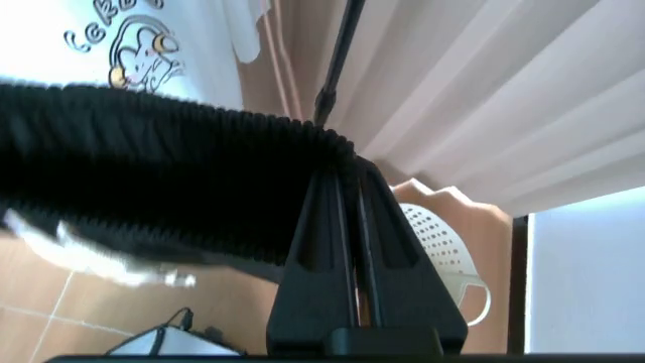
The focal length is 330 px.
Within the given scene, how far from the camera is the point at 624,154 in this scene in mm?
866

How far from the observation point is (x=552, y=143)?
90.1 cm

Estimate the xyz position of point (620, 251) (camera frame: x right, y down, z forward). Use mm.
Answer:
(919, 225, 977)

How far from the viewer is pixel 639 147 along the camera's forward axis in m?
0.822

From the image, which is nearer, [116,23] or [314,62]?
[116,23]

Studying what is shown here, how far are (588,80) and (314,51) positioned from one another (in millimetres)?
595

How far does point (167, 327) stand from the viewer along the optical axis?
90.9 centimetres

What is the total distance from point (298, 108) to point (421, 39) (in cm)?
52.2

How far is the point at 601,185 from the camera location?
1.046 m

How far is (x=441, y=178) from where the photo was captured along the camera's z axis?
52.17 inches

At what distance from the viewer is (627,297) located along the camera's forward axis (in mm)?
931

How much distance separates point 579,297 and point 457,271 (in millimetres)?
406

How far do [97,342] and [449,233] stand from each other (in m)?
1.280

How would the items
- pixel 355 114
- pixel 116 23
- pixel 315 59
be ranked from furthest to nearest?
pixel 355 114
pixel 315 59
pixel 116 23

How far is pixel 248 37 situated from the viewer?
634 millimetres

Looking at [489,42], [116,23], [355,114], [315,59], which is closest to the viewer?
[116,23]

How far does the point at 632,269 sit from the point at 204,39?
128.7cm

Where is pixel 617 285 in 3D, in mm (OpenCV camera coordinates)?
(899, 325, 966)

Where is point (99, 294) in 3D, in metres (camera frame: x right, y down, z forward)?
(-0.788, 0.422, 1.164)

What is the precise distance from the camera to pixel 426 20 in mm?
644

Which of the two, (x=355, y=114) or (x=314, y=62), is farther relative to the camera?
(x=355, y=114)

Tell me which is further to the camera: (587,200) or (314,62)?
(587,200)

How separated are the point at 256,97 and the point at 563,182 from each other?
106.6cm
